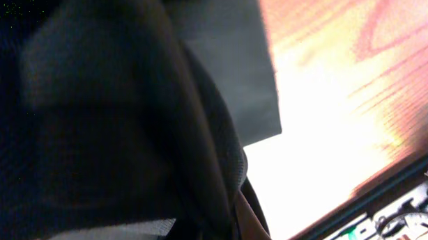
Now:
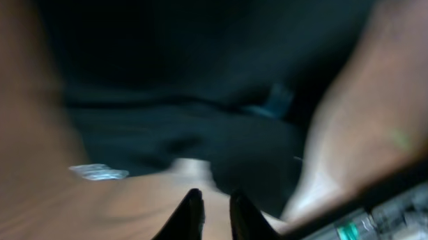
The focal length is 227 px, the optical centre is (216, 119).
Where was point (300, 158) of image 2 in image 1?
hidden
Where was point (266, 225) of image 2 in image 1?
on the gripper
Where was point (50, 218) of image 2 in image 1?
out of view
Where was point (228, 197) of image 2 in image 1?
hidden
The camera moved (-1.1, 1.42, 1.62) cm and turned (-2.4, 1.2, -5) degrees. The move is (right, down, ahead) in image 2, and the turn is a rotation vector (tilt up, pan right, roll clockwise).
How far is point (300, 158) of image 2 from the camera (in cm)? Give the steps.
In image 1: hidden, so can't triangulate
Depth ≈ 24.0 cm
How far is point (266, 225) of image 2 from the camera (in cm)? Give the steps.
In image 1: it moves with the camera, so can't triangulate
Depth ≈ 6.3 cm
